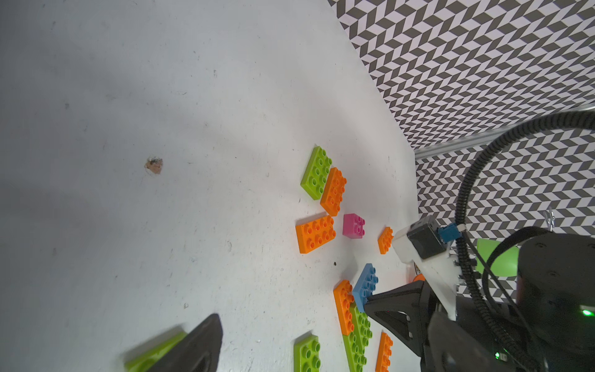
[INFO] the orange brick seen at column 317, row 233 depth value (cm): 26
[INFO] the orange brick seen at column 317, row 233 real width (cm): 3
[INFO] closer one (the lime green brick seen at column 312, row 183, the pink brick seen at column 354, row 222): lime green brick
